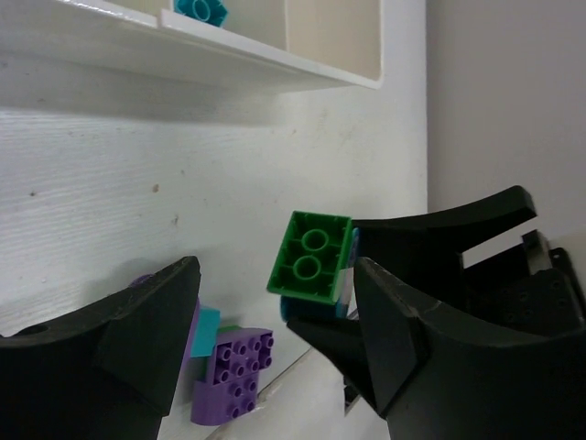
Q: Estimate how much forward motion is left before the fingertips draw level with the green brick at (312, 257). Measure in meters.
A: 0.016
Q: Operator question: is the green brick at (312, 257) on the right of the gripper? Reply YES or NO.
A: YES
